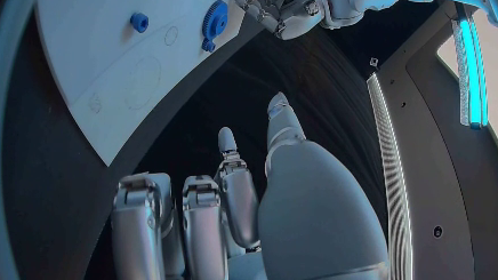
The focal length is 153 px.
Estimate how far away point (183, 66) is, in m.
0.23
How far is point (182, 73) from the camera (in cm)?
23.5
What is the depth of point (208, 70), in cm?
37.3
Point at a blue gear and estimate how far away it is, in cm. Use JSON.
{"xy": [214, 17], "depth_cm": 20.5}
